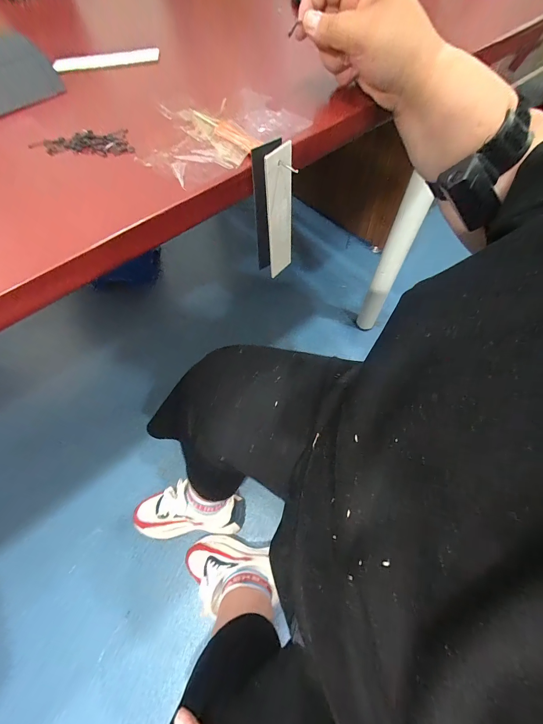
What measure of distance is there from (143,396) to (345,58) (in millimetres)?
981

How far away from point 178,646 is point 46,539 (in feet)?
1.37

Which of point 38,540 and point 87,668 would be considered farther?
point 38,540

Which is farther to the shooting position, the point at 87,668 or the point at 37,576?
the point at 37,576

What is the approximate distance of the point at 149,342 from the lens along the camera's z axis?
3.697ft

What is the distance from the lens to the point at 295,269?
3.958ft

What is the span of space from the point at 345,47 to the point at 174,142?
163 millimetres

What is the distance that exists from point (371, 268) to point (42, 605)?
1.44 m

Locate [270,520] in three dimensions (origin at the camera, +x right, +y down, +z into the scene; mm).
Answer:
(-3, 412, 794)

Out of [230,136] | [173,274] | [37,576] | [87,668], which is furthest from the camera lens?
[173,274]

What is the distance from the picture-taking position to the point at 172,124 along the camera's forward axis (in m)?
0.29

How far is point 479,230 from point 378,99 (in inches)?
6.40

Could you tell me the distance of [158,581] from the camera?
0.75 metres

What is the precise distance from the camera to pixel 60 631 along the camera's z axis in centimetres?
70.0

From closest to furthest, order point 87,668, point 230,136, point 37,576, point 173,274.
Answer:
1. point 230,136
2. point 87,668
3. point 37,576
4. point 173,274

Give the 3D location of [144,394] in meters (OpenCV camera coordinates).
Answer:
(-0.428, 0.111, 1.033)

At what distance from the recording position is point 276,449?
0.42m

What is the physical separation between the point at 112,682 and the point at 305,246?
1.41 metres

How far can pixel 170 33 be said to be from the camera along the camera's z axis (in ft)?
2.26

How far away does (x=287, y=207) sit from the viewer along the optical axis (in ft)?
0.94

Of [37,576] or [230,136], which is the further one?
[37,576]

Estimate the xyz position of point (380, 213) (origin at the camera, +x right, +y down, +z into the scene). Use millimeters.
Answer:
(326, -446, 916)

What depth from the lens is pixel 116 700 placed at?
645 mm
